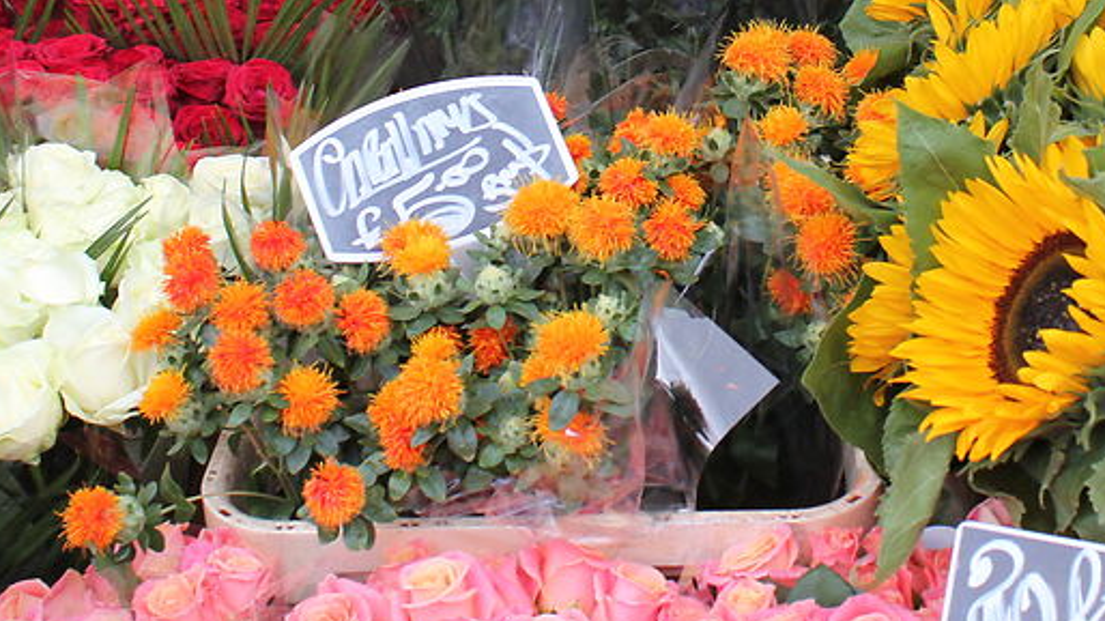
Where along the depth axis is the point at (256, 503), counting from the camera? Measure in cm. 113.2
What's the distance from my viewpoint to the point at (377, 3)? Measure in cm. 143.7
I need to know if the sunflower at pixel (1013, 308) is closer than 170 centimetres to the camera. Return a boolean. true
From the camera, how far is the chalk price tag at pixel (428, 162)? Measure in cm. 117.6
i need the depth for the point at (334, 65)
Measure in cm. 137.9
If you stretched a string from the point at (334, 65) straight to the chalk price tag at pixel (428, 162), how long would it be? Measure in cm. 22.1
